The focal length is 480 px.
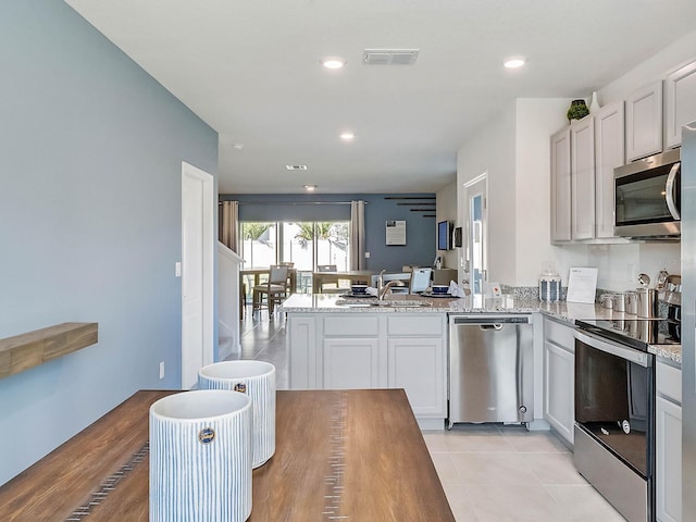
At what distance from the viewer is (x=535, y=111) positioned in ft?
12.8

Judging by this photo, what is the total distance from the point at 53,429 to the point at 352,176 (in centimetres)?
656

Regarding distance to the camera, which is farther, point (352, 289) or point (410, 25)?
point (352, 289)

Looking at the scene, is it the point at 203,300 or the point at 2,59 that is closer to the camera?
the point at 2,59

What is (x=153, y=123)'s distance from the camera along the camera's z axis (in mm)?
3502

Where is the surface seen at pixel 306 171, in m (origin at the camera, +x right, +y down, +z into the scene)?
(-0.67, -1.44, 7.67)

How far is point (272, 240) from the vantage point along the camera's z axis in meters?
10.9

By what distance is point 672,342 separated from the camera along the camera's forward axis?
7.11 ft

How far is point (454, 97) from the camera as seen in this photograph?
3.90 metres

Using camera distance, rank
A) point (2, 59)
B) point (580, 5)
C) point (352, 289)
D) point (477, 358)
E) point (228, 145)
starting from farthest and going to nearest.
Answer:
point (228, 145)
point (352, 289)
point (477, 358)
point (580, 5)
point (2, 59)

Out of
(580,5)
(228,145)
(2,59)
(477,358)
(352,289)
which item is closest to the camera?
(2,59)

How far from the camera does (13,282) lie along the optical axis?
2.03 meters

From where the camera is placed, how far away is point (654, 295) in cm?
279

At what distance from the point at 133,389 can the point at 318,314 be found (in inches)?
52.2

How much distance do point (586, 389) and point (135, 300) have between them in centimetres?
284

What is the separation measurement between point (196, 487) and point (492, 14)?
263 cm

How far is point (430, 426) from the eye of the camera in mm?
3512

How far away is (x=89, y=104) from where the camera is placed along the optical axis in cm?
263

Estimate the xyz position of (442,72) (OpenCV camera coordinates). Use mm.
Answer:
(659, -1322, 3346)

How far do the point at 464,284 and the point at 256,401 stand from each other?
4940 millimetres

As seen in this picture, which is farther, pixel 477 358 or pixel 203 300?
pixel 203 300

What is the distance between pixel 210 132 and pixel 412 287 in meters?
2.55

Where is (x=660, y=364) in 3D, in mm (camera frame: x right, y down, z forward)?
(1355, 450, 2068)
